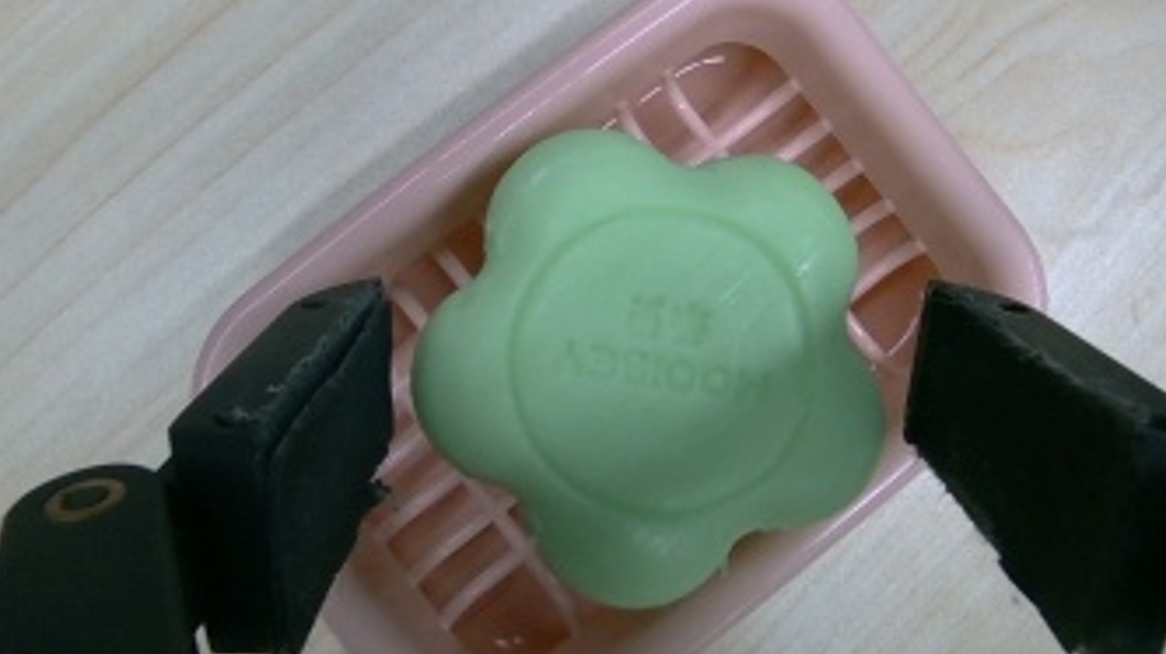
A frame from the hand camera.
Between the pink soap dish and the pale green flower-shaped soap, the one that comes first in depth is the pale green flower-shaped soap.
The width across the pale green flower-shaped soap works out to 6.1 cm.
